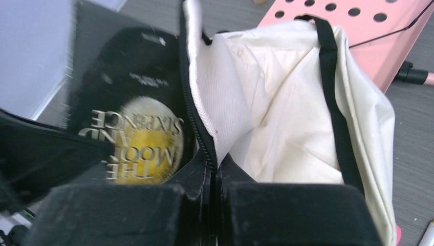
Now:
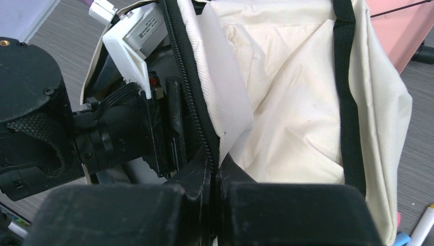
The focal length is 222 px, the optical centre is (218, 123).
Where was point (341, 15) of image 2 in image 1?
[324, 43]
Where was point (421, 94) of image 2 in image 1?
[415, 112]
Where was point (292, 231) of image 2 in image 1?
on the gripper
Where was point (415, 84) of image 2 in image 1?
[409, 102]
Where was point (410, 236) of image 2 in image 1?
out of view
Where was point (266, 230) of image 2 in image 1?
on the gripper
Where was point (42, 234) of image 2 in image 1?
on the gripper
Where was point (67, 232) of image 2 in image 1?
on the gripper
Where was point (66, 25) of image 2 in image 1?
hidden
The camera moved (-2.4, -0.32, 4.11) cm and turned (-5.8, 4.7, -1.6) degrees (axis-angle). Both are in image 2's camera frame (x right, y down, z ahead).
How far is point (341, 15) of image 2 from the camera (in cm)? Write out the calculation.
Match in image 1: (324, 43)
Lens distortion: small
Without the rotation = (324, 43) rotated by (5.8, -4.7, 1.6) degrees = (309, 23)
Disparity in x = 309 - 341 = -32 px
Pixels from centre = 309 - 218 = 91 px
Depth = (focal length * move right - pixels from centre * move ahead) / disparity = (222 * (-2.4) - 91 * 4.11) / (-32) = (-532.8 - 374.01) / (-32) = -906.81 / (-32) = 28.3 cm
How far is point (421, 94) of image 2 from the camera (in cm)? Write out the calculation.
Match in image 1: (415, 112)
Lens distortion: small
Without the rotation = (415, 112) rotated by (5.8, -4.7, 1.6) degrees = (387, 96)
Disparity in x = 387 - 421 = -34 px
Pixels from centre = 387 - 218 = 169 px
Depth = (focal length * move right - pixels from centre * move ahead) / disparity = (222 * (-2.4) - 169 * 4.11) / (-34) = (-532.8 - 694.59) / (-34) = -1227.39 / (-34) = 36.1 cm
